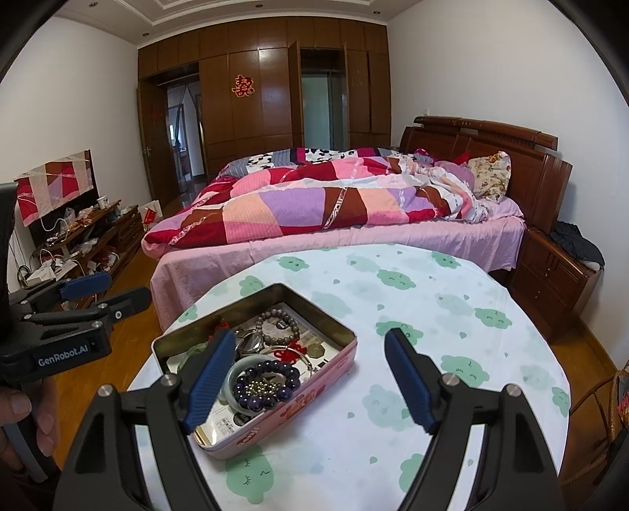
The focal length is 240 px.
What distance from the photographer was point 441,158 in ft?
5.72

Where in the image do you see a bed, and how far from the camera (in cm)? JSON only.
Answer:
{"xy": [354, 219], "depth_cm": 91.6}

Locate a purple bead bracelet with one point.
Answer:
[267,383]

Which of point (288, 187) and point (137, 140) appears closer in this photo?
point (288, 187)

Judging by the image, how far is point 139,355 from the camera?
36.80 inches

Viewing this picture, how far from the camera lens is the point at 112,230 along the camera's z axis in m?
1.48

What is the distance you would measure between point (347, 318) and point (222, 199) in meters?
0.95

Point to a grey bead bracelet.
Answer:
(281,328)

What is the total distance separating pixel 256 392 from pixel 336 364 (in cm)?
8.8

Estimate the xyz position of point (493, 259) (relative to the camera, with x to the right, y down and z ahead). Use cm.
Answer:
(99.1, -4.8, 99.3)

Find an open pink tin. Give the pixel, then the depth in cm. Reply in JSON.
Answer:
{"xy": [283, 417], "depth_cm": 19.7}

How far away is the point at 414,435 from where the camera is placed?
0.18 meters

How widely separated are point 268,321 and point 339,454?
7.97 inches

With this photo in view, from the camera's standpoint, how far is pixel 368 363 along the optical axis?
266 millimetres

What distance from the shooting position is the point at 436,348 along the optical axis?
0.882 feet

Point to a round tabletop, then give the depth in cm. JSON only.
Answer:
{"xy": [452, 315], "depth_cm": 30.9}

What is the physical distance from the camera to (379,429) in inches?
7.56

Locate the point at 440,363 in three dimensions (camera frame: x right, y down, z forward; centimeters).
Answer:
(16.5, 11.8, 24.8)

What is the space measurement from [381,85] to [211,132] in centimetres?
242.9

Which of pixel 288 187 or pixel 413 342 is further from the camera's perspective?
pixel 288 187

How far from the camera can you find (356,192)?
3.199ft

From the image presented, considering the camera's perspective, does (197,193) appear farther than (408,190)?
Yes
